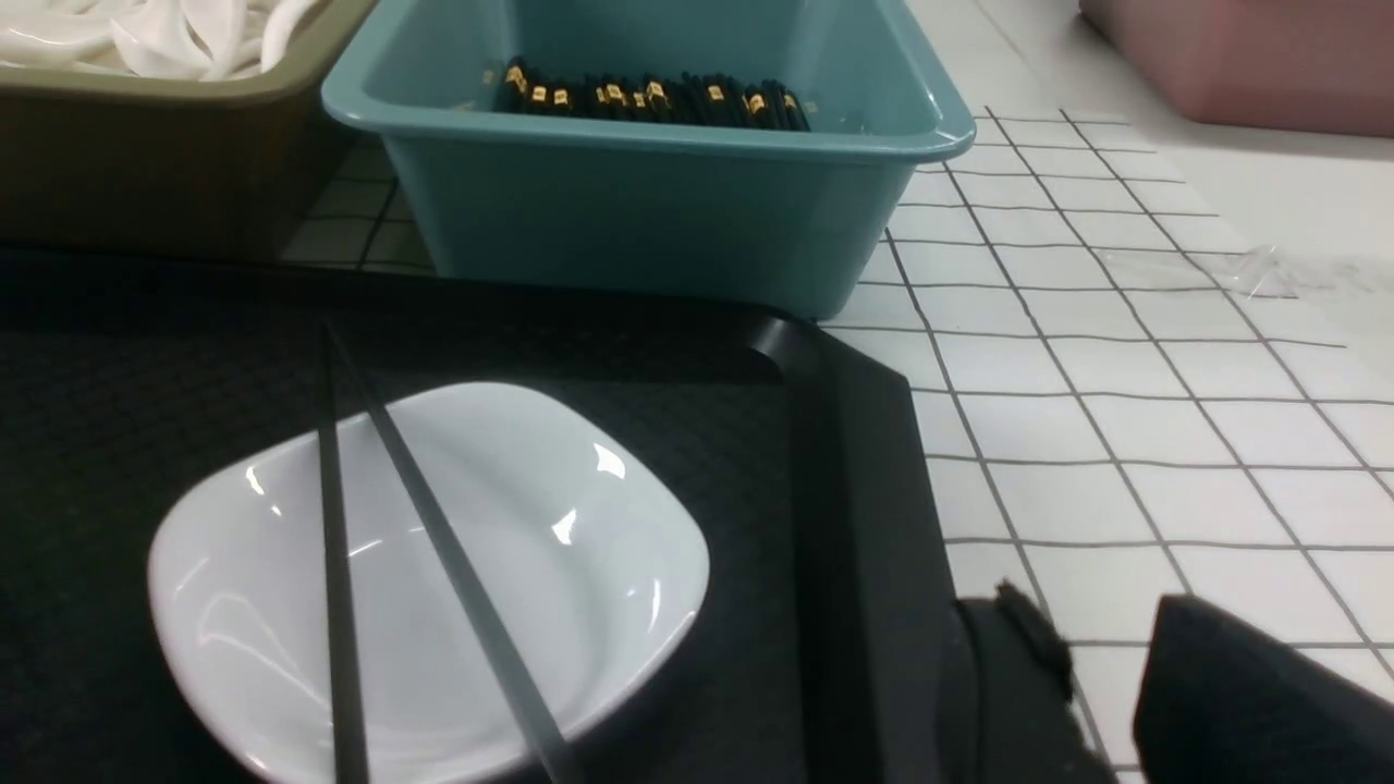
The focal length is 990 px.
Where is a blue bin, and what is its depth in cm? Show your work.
Position in the image: (719, 213)
Edge pixels: (392, 158), (943, 158)
Span in the image = 943 - 392 = 551 px
Actual span ~ 19.1 cm
Distance from the camera = focal length * actual span / span in the image = 990 * 19.1 / 551 = 34.3 cm
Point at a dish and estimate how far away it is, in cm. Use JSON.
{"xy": [578, 535], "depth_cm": 28.3}
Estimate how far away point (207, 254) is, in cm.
40.2
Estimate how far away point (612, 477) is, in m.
0.29
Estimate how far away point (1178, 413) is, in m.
0.38
